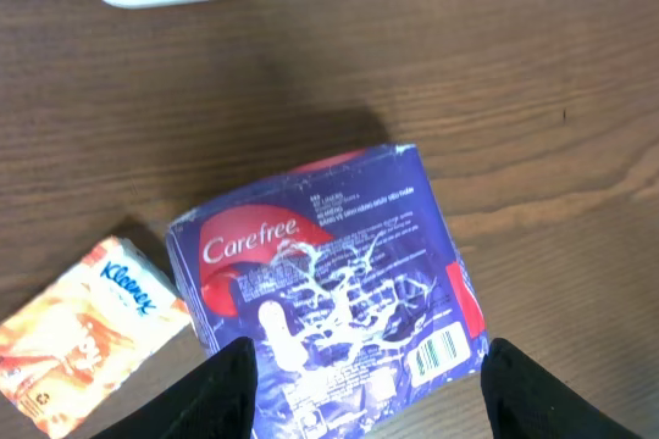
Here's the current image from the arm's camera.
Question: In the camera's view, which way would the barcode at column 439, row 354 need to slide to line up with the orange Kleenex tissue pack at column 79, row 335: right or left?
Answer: left

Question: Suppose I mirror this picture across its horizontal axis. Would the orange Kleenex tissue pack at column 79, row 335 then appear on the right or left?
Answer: left

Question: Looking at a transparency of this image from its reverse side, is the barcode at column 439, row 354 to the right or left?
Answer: left

